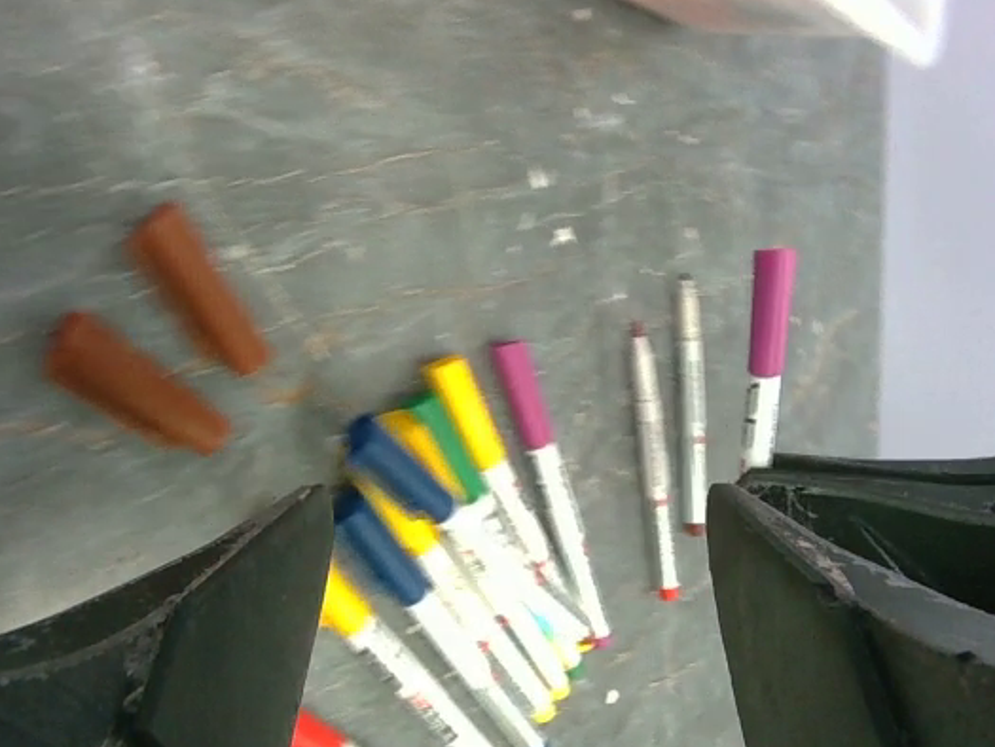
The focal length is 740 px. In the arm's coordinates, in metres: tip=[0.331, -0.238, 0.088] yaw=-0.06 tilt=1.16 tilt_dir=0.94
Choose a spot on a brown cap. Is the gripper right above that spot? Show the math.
Brown cap: at (167, 247)
Spot straight below the gripper: (293, 475)
Gap right in the image ≈ -0.039 m
Gap up in the image ≈ 0.053 m
Image right, in the arm's axes = (cos(yaw), sin(yaw)) = (cos(-0.06), sin(-0.06)) = (0.998, -0.060)
Image up, in the arm's axes = (-sin(yaw), cos(yaw)) = (0.060, 0.998)
Move = gap right × image right + gap up × image up = -0.039 × (0.998, -0.060) + 0.053 × (0.060, 0.998) = (-0.036, 0.055) m
New position = tip + move = (0.331, -0.238) + (-0.036, 0.055) = (0.295, -0.183) m
Length of the move = √((-0.036)² + 0.055²) = 0.066 m
Lined up (within 0.02 m)? 0.066 ≥ 0.02, so no
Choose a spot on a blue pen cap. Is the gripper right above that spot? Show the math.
Blue pen cap: at (374, 452)
Spot straight below the gripper: (293, 475)
Gap right in the image ≈ 0.010 m
Gap up in the image ≈ 0.007 m
Image right, in the arm's axes = (cos(yaw), sin(yaw)) = (cos(-0.06), sin(-0.06)) = (0.998, -0.060)
Image up, in the arm's axes = (-sin(yaw), cos(yaw)) = (0.060, 0.998)
Move = gap right × image right + gap up × image up = 0.010 × (0.998, -0.060) + 0.007 × (0.060, 0.998) = (0.010, 0.006) m
New position = tip + move = (0.331, -0.238) + (0.010, 0.006) = (0.341, -0.232) m
Length of the move = √(0.010² + 0.006²) = 0.012 m
Lined up (within 0.02 m)? 0.012 < 0.02, so yes
